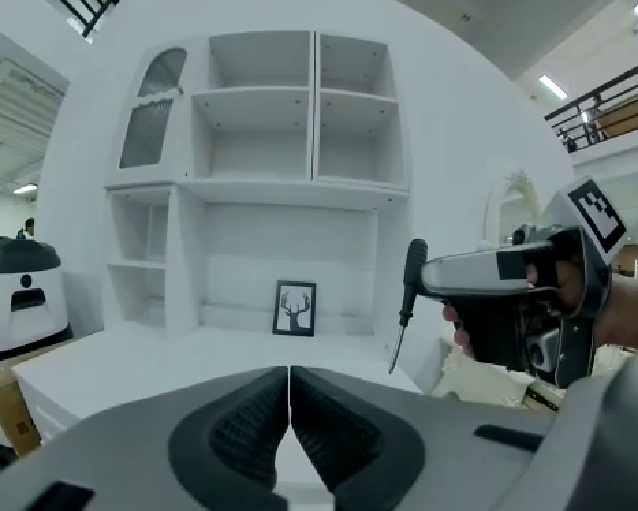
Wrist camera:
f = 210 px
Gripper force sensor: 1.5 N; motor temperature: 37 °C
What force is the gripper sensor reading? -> The gripper force sensor reads 1.5 N.
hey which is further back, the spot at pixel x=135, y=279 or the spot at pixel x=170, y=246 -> spot at pixel x=135, y=279
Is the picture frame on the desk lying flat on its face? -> No, the frame is standing up.
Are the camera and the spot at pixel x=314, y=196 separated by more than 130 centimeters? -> No
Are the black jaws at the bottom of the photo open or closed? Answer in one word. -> Closed
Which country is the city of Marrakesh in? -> Marrakesh is in Morocco.
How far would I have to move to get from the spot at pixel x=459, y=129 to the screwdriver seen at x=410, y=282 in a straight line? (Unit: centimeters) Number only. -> 123.2
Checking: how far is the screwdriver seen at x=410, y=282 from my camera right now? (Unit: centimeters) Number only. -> 16.4
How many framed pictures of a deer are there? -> Just one
